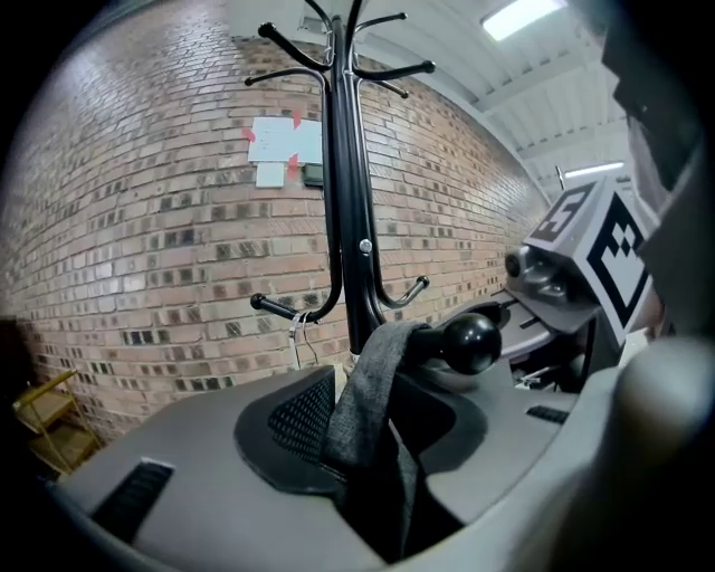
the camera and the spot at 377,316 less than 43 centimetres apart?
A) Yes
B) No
A
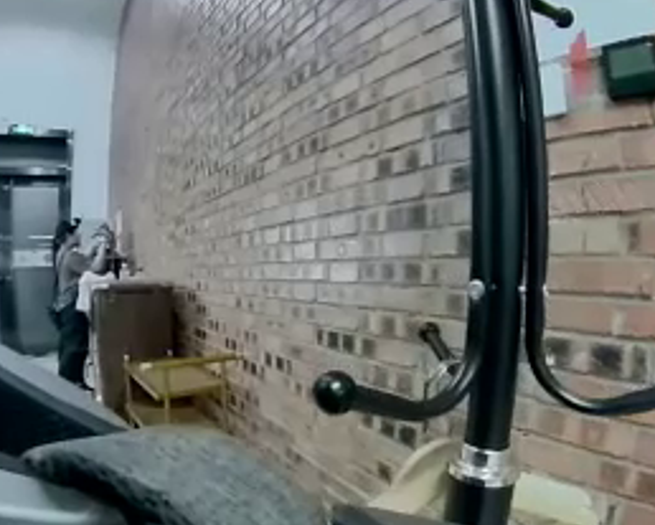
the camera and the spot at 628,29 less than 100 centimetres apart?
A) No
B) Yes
B
